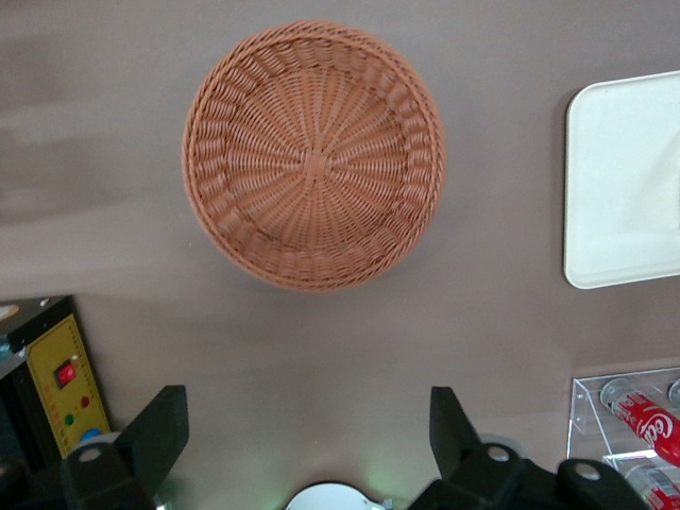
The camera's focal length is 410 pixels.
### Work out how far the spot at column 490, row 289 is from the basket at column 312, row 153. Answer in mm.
304

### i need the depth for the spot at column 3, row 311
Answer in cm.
50.2

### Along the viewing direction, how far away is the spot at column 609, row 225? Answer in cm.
54.9

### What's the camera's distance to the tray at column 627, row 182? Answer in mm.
531

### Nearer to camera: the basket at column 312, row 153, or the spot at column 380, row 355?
basket at column 312, row 153

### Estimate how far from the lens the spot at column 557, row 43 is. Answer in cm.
48.0

